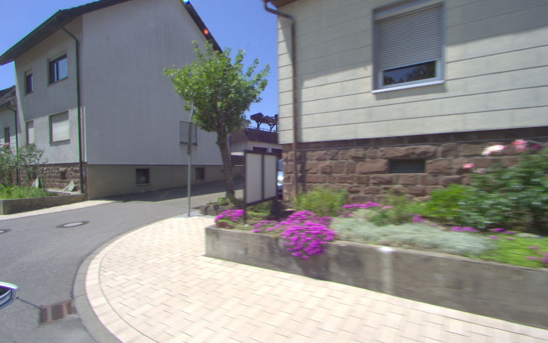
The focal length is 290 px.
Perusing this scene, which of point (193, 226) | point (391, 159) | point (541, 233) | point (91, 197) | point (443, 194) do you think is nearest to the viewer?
point (541, 233)

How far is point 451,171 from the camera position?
194 inches

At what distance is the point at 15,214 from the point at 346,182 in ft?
37.3

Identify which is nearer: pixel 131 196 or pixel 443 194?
pixel 443 194

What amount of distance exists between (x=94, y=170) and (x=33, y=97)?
7.36 metres

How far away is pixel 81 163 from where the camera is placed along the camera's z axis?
489 inches

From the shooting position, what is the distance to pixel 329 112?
6.07 m

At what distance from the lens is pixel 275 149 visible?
2972 centimetres

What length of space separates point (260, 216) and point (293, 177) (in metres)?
1.67

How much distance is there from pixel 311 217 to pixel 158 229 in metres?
3.97

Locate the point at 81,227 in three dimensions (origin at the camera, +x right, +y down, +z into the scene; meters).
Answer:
(-5.05, 1.41, 7.50)

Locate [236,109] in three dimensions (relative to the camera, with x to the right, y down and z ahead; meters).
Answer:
(-1.08, -1.68, 8.22)

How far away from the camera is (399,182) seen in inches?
211

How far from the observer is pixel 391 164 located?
18.4 ft

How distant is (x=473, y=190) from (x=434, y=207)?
55cm

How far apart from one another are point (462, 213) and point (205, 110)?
6659 millimetres

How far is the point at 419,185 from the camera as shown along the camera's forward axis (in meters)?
5.20

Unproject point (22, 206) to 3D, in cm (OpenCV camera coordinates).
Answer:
(-906, 122, 1032)

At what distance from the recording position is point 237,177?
800 inches

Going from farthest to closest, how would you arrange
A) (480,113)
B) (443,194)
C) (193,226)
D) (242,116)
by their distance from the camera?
(242,116)
(193,226)
(480,113)
(443,194)

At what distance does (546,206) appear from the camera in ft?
9.80

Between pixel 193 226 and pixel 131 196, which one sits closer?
pixel 193 226

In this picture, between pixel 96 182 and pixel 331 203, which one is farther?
pixel 96 182
